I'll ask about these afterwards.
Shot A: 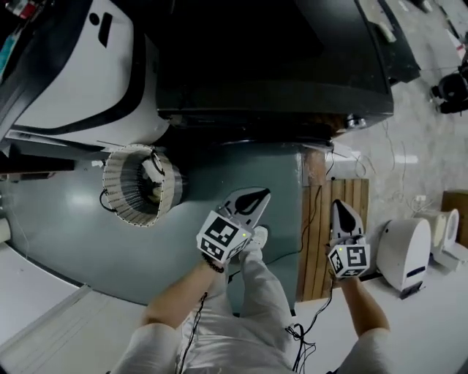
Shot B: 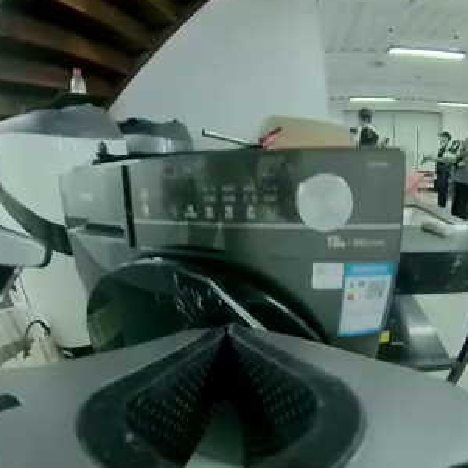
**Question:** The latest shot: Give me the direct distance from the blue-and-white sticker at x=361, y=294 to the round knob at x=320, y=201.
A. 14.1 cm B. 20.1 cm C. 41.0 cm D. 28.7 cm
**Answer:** A. 14.1 cm

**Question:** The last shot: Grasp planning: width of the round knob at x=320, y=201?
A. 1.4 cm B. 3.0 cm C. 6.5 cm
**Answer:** C. 6.5 cm

